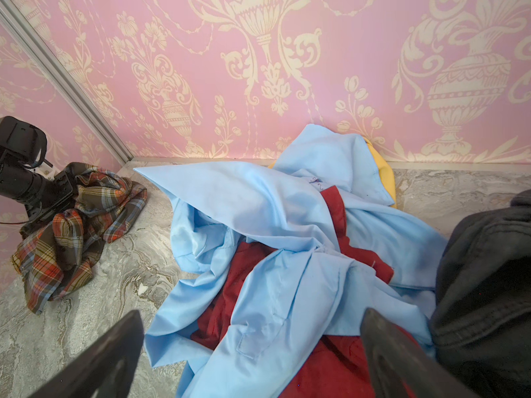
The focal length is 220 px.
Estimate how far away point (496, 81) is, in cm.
29.2
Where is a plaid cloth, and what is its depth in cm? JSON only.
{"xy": [54, 259], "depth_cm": 41.7}
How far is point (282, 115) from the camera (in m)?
0.45
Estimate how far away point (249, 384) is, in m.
0.17
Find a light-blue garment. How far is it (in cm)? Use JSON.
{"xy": [308, 291], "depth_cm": 19.1}
